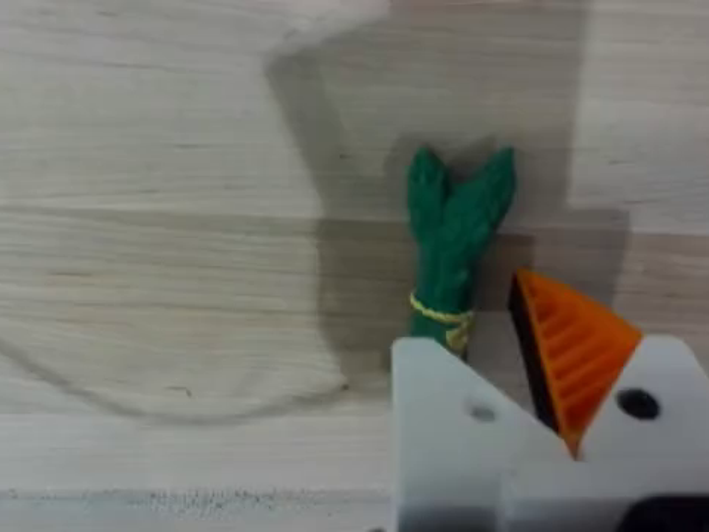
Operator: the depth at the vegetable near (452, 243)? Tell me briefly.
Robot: 17 cm, roughly.
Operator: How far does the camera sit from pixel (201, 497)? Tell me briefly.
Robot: Roughly 25 cm.
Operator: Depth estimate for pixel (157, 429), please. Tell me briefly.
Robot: The camera is 23 cm from pixel (157, 429).
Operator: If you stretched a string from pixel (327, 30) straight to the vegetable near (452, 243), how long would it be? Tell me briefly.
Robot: Estimated: 7 cm.
